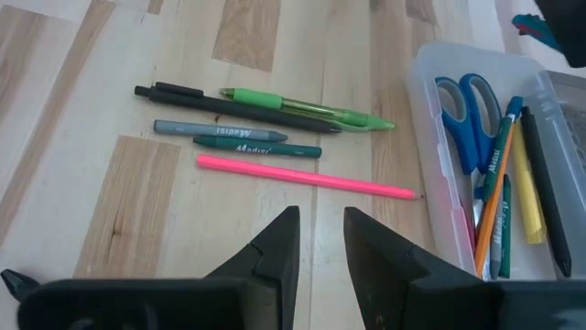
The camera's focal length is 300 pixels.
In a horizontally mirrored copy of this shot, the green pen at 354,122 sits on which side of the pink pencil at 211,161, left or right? Left.
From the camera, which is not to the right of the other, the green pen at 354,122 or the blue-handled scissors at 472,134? The green pen.
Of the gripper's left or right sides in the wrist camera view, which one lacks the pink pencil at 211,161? Right.
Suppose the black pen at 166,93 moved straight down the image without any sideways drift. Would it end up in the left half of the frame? Yes.
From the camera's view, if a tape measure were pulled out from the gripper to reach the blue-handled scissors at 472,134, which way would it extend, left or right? Right.
